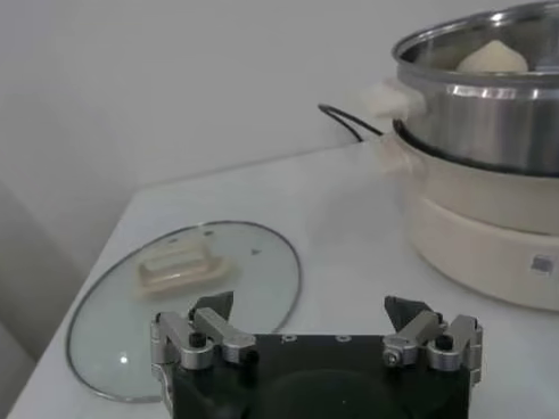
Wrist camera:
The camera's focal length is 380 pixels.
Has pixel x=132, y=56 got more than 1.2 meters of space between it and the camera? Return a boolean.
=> false
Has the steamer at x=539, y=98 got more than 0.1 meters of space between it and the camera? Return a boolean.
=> true
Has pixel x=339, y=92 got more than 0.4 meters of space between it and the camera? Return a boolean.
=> true
